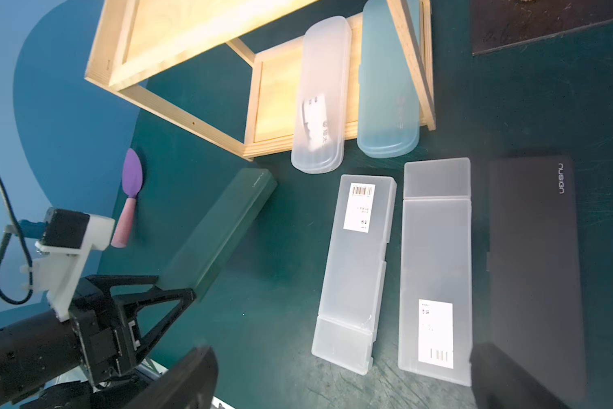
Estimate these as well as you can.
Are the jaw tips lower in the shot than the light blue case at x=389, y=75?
Yes.
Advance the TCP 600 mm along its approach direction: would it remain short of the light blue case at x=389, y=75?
no
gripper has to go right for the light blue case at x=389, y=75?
yes
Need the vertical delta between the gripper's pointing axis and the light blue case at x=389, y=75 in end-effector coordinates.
About 79 mm up.
